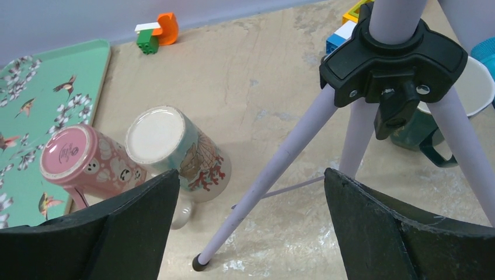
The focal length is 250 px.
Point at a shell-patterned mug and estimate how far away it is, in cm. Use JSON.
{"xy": [169, 145], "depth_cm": 26.7}
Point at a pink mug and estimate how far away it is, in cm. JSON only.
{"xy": [86, 164], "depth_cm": 31.7}
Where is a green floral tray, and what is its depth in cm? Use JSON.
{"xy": [52, 80], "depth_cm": 58.4}
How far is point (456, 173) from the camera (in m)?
0.320
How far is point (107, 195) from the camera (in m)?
0.367
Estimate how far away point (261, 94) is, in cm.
44.1
